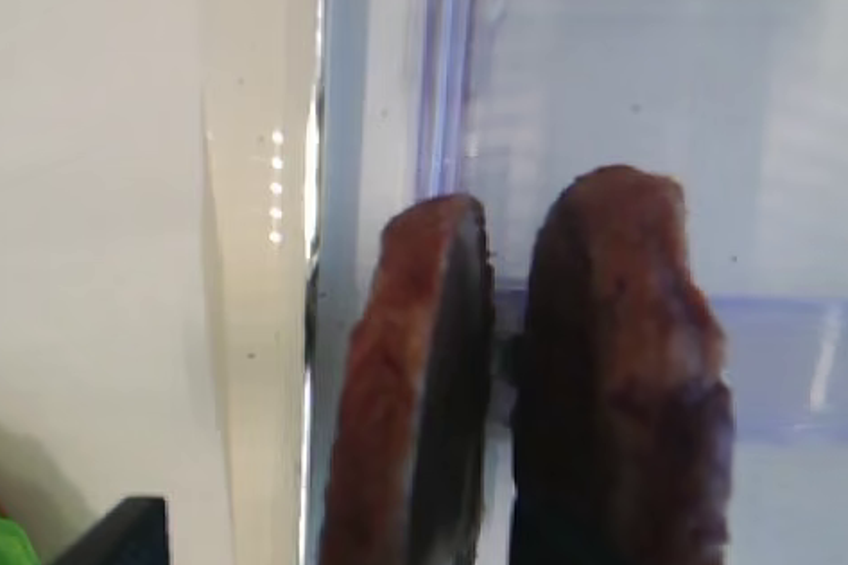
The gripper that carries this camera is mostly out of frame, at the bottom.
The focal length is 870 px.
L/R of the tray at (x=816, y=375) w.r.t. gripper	Right
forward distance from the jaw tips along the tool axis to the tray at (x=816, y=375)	3.4 inches
